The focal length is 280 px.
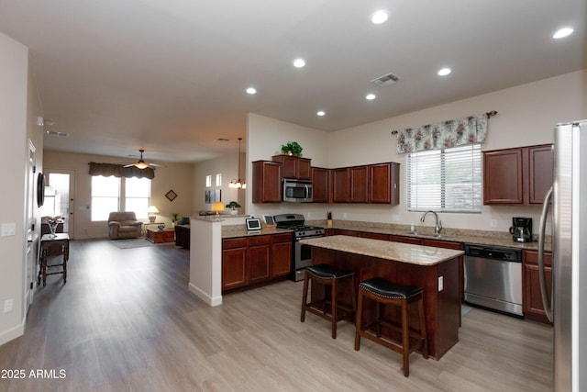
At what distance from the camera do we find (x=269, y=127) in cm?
525

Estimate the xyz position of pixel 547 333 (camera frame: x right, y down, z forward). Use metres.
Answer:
(2.66, 1.44, 2.91)

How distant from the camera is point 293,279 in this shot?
479 centimetres

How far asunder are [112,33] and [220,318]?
10.4 ft

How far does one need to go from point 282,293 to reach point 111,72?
3.75 meters

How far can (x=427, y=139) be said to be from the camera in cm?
462

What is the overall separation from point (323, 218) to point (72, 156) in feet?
29.2

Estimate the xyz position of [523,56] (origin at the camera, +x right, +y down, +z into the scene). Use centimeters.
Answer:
(249, -151, 300)

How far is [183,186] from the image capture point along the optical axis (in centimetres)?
1185

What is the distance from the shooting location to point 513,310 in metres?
3.29

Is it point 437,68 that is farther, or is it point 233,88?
point 233,88

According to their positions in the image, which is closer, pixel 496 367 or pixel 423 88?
pixel 496 367

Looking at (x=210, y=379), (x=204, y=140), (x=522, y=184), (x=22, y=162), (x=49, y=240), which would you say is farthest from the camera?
(x=204, y=140)

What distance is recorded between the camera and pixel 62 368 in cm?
231

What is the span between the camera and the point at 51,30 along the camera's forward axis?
2.60 meters

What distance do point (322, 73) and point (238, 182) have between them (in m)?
4.99

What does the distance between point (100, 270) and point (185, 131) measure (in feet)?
11.1

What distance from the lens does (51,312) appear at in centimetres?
341

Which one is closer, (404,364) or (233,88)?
(404,364)

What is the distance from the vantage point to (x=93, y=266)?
5.71 m

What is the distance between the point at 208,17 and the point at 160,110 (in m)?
3.03

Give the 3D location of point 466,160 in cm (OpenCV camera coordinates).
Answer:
(267, -55, 427)

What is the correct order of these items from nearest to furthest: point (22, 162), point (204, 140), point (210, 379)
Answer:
1. point (210, 379)
2. point (22, 162)
3. point (204, 140)
